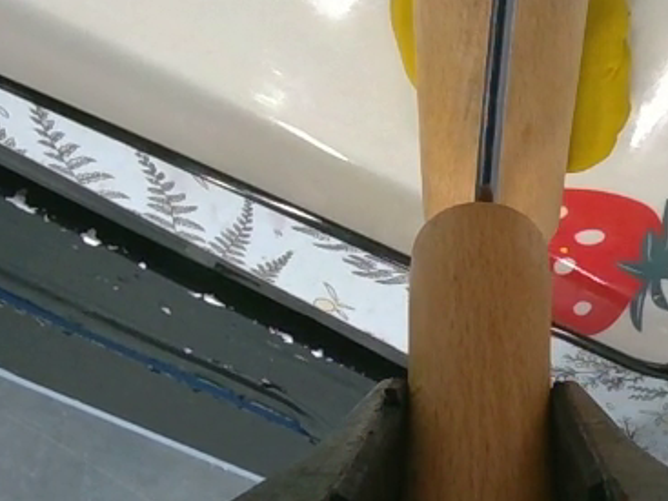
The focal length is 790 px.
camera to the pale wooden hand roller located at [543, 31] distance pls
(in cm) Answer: 17 cm
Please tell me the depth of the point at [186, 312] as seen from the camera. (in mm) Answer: 343 mm
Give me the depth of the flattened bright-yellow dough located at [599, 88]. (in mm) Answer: 206 mm
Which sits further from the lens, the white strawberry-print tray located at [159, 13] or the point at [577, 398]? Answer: The white strawberry-print tray located at [159, 13]
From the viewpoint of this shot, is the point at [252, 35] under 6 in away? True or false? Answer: False
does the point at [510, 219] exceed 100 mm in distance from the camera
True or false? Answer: True
